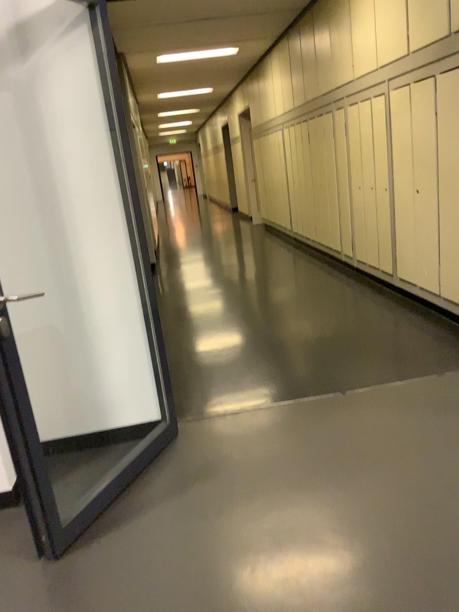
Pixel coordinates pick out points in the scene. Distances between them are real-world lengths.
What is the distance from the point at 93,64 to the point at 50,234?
32.0 inches

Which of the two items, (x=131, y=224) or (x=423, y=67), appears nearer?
(x=131, y=224)

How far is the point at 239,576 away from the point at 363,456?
0.88 metres

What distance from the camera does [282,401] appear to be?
300 cm

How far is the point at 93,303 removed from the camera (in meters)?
2.60

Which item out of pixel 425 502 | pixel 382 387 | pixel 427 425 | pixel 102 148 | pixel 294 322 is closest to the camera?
pixel 425 502

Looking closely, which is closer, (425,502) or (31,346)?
(425,502)

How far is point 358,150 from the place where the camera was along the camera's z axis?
4.85 m

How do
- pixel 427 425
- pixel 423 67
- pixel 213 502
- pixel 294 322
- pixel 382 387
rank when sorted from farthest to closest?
1. pixel 294 322
2. pixel 423 67
3. pixel 382 387
4. pixel 427 425
5. pixel 213 502

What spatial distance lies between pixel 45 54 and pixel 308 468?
2.23 m

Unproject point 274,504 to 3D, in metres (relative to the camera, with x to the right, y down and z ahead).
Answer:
(0.19, 0.86, 2.13)

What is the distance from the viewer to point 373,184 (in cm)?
472

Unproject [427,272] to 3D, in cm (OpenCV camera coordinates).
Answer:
(158, -21, 402)

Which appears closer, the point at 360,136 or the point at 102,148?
the point at 102,148

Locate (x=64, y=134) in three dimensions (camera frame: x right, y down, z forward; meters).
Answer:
(-0.77, -0.78, 2.39)

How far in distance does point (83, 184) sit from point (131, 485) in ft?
4.77

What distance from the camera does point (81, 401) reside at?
8.91ft

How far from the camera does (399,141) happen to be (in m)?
4.13

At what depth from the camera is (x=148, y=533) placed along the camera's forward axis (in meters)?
2.05

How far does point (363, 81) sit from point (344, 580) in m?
4.08

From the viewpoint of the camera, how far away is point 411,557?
1777mm

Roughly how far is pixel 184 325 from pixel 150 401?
2.03m

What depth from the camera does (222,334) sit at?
4.41m
